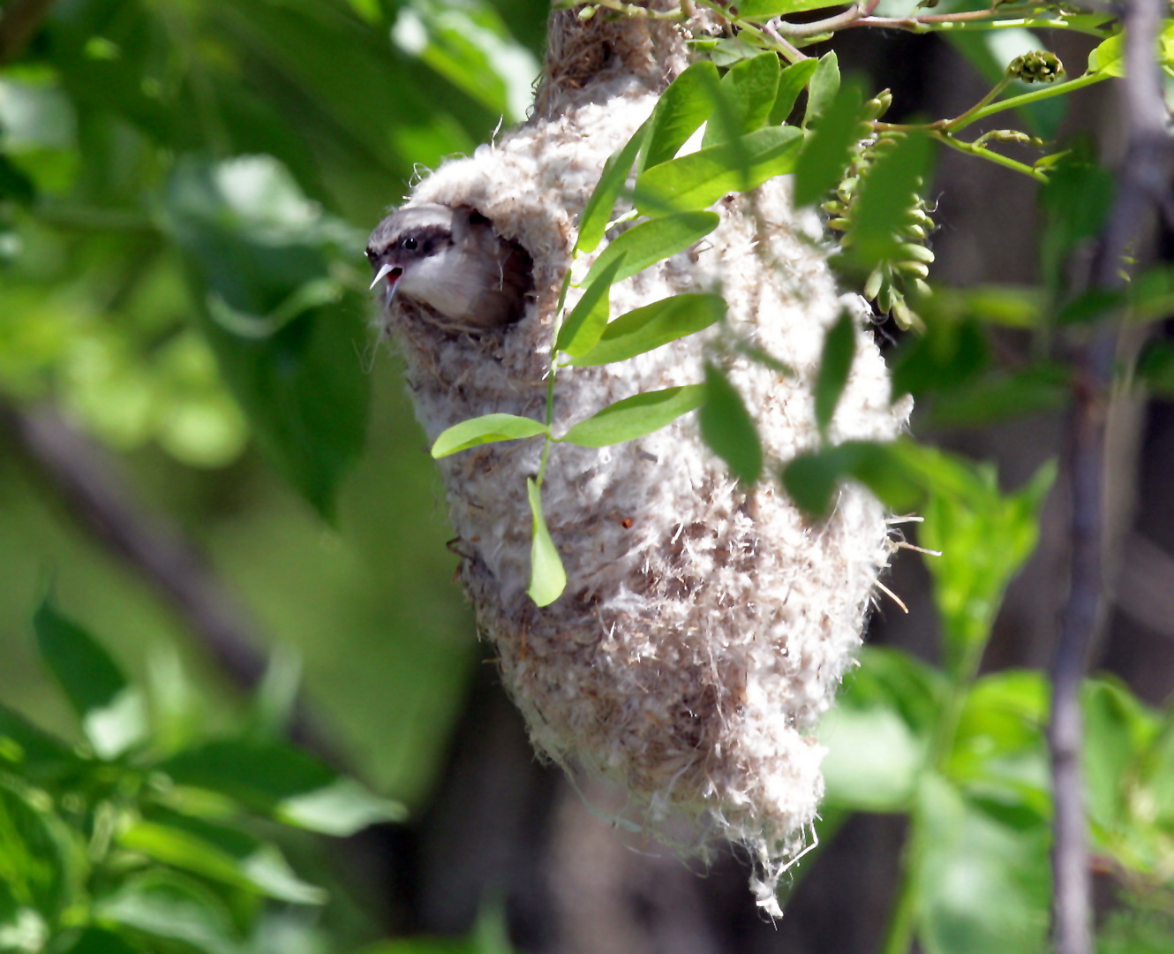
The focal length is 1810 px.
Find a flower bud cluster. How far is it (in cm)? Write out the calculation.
Location: (906, 226)
Edge pixels: (865, 103), (907, 327)
Apparent size = sqrt((907 - 865)**2 + (327 - 103)**2) = 228 px
Actual size ~ 3.8 cm
Distance = focal length * actual size / apparent size = 1810 * 3.8 / 228 = 30.2 cm
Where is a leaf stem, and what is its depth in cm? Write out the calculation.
Location: (1035, 96)
Edge pixels: (951, 127), (1106, 73)
Apparent size = sqrt((1106 - 951)**2 + (127 - 73)**2) = 164 px
Actual size ~ 2.8 cm
Distance = focal length * actual size / apparent size = 1810 * 2.8 / 164 = 30.9 cm
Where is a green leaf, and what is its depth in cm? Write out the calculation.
Location: (256, 291)
Edge pixels: (221, 163), (330, 512)
Apparent size = sqrt((330 - 221)**2 + (512 - 163)**2) = 366 px
Actual size ~ 9.8 cm
Distance = focal length * actual size / apparent size = 1810 * 9.8 / 366 = 48.5 cm
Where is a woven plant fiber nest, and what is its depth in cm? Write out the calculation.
Location: (658, 515)
Edge pixels: (559, 14), (771, 910)
Apparent size = sqrt((771 - 559)**2 + (910 - 14)**2) = 921 px
Actual size ~ 18.6 cm
Distance = focal length * actual size / apparent size = 1810 * 18.6 / 921 = 36.6 cm
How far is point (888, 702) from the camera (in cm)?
50.8
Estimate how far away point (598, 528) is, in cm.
36.7
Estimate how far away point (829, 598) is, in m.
0.376
